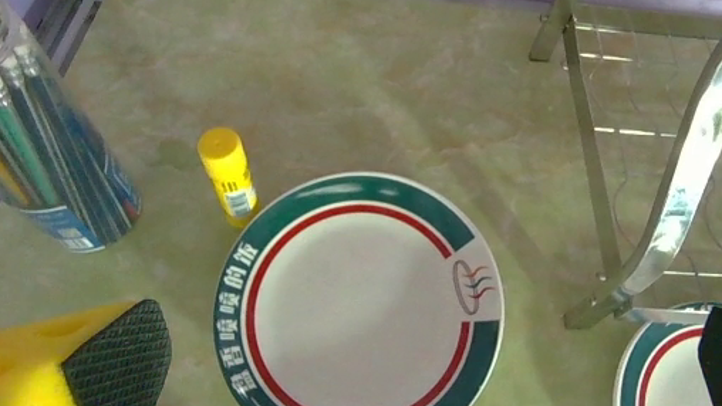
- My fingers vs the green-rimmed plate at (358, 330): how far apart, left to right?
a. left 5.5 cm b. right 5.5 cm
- a
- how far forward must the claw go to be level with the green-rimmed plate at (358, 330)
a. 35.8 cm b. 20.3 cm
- b
